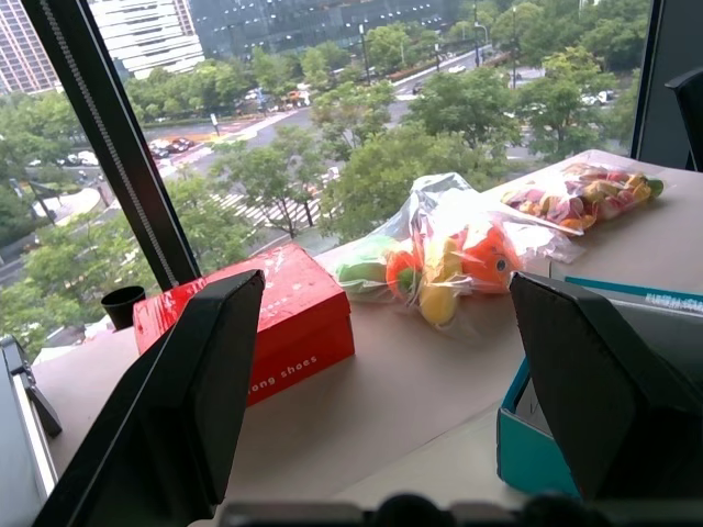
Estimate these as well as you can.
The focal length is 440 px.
### Estimate the extra distance from the camera to the point at (x=365, y=152) compared with the point at (x=343, y=336).
About 49.7 cm further away.

### I'd like the distance from the camera to the point at (x=634, y=368).
The camera is 6.5 cm from the point at (x=634, y=368).

### Of the two, the point at (x=380, y=153) and the point at (x=453, y=475), which one is farther back?
the point at (x=380, y=153)

### I'm trying to tell which is farther from the camera, the point at (x=416, y=224) or the point at (x=484, y=83).
That's the point at (x=484, y=83).

### What is the distance between the point at (x=634, y=368) and the point at (x=416, y=224), measured point to point?
Best guess: 48.4 cm.

### Not the pixel distance, the real one: how far is the point at (x=484, y=83) from the point at (x=365, y=152)?
They're about 33.0 cm apart.

### How far apart, point to point, are the point at (x=453, y=475) and the point at (x=343, y=336)?
Around 16.1 cm.

